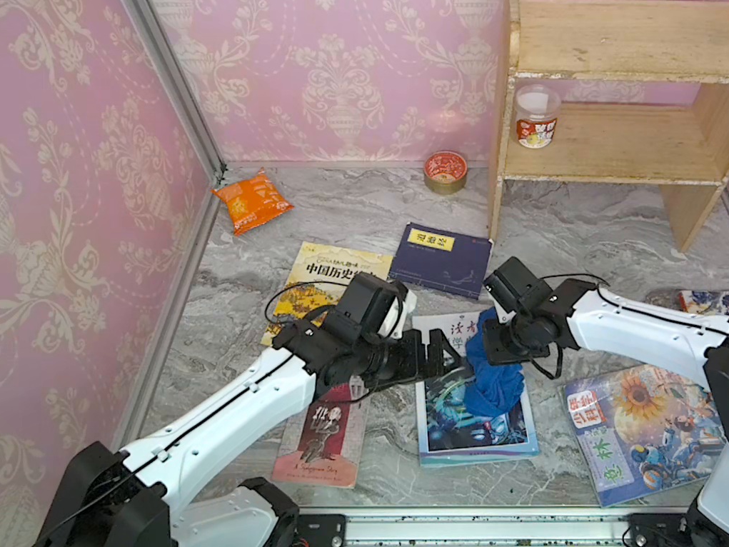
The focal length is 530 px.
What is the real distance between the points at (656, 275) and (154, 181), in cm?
99.6
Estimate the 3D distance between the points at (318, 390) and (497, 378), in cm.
33.5
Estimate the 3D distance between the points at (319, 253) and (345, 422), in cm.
35.1
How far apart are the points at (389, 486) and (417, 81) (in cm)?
74.9
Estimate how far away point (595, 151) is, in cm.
96.7
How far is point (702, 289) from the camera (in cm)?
99.6
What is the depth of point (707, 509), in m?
0.63
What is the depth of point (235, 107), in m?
1.16
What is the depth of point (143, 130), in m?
0.99
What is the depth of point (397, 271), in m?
1.04
